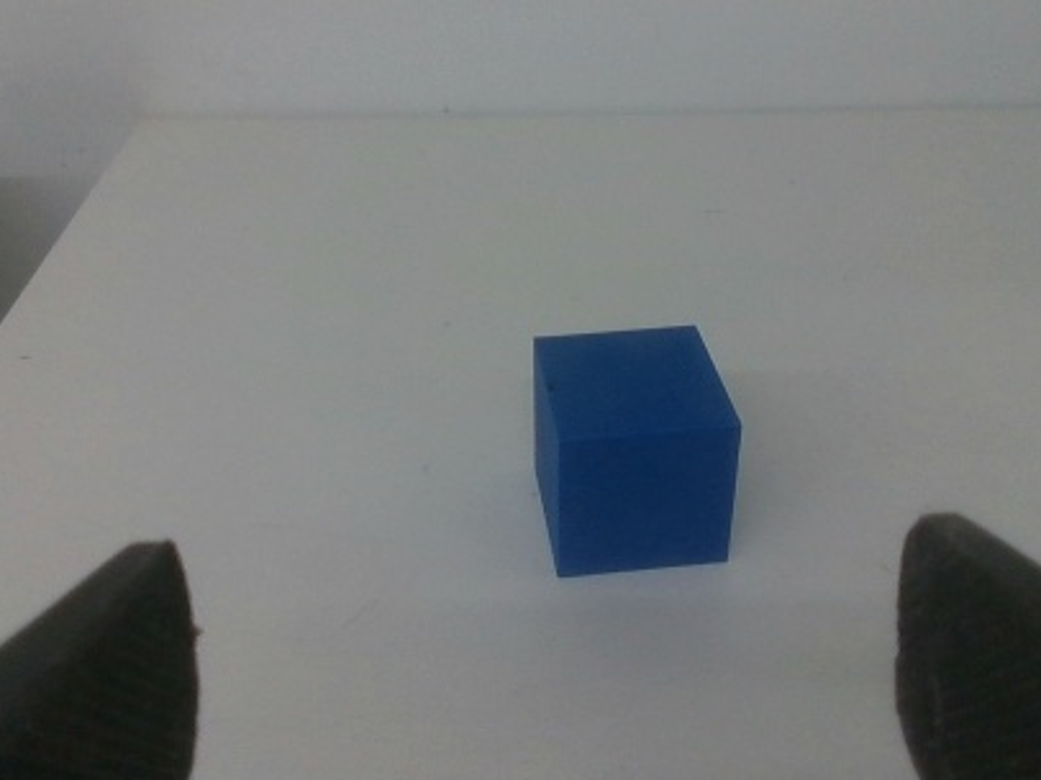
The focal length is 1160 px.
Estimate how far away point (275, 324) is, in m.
0.46
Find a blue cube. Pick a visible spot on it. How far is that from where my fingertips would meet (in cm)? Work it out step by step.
Where the fingertips would meet: pixel (555, 621), depth: about 11.9 cm
Blue cube: pixel (634, 447), depth: about 30.9 cm
Forward = object depth - fingertip depth = 30.9 - 11.9 = 19.0 cm
Right of the fingertips: about 2.7 cm
Down from the fingertips: about 0.3 cm
Total distance = sqrt(forward^2 + right^2 + down^2) = sqrt(19.0^2 + 2.7^2 + 0.3^2) = 19.2 cm
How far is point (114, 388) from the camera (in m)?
0.43
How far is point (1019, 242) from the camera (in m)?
0.51
